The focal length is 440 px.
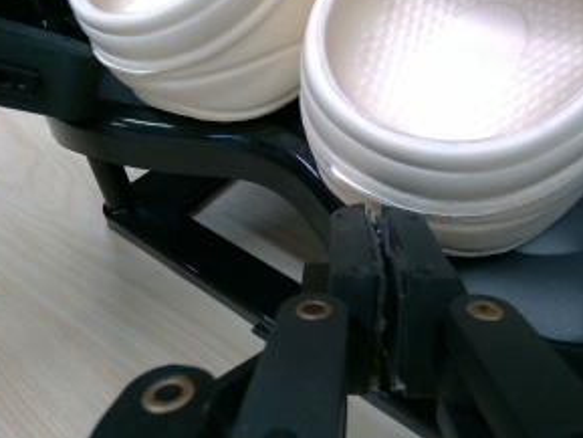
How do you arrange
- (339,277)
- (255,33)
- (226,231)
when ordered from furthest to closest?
(226,231) > (255,33) > (339,277)

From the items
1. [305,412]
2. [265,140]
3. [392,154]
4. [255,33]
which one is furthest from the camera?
[265,140]

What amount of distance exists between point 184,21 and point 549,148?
103 millimetres

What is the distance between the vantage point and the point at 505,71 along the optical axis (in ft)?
0.37

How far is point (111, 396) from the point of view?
211 mm

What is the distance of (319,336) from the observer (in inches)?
2.56

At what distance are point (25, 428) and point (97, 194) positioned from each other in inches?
5.87

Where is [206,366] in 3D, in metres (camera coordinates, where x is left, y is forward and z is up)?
(0.041, 0.220, -0.072)

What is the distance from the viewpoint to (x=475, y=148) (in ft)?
0.32

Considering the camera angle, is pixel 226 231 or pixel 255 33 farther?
pixel 226 231

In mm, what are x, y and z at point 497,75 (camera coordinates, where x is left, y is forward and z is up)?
(-56, 114, 39)

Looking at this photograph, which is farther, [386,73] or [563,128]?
[386,73]

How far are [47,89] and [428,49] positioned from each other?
0.12 metres

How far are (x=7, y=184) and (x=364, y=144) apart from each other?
0.29 meters

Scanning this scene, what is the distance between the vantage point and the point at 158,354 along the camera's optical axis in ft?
0.74

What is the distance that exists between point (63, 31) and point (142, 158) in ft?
0.22

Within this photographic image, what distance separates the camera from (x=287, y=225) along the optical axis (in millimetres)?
282

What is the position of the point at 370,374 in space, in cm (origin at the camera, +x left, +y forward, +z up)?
(-1.5, 8.0, -2.9)

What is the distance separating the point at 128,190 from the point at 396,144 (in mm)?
208

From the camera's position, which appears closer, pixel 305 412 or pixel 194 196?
pixel 305 412

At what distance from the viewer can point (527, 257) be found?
0.402 ft

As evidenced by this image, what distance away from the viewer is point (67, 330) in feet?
0.78

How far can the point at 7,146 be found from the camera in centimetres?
34.5
